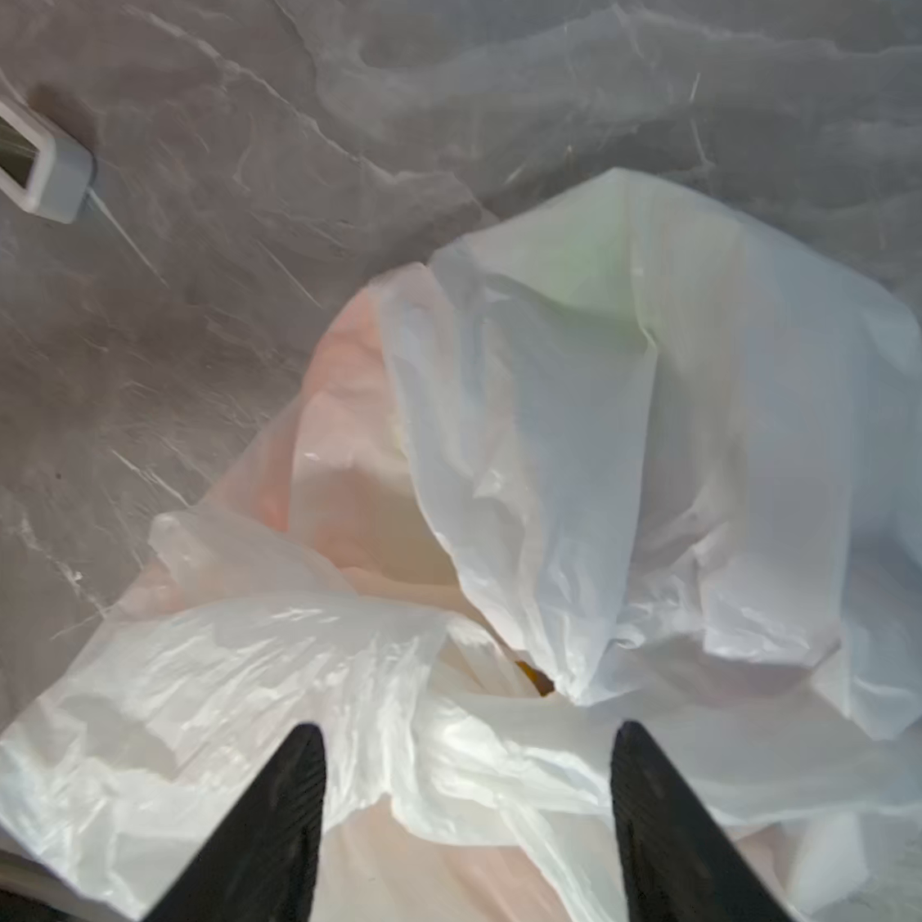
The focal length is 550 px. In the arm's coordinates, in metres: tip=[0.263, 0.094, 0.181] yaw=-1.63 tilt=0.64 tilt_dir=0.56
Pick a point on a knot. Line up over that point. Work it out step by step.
Knot: pixel (466, 684)
Going straight down, the gripper lands at: (538, 658)
Gap right in the image ≈ -0.019 m
Gap up in the image ≈ -0.009 m
Image right, in the arm's axes = (cos(yaw), sin(yaw)) = (cos(-1.63), sin(-1.63)) = (-0.059, -0.998)
Image up, in the arm's axes = (-sin(yaw), cos(yaw)) = (0.998, -0.059)
Move = gap right · image right + gap up · image up = -0.019 · (-0.059, -0.998) + (-0.009) · (0.998, -0.059) = (-0.008, 0.019) m
Goal = tip + move = (0.263, 0.094) + (-0.008, 0.019) = (0.255, 0.113) m
Distance to move = √((-0.008)² + 0.019²) = 0.021 m
Already lined up (within 0.02 m)? 0.021 ≥ 0.02, so no
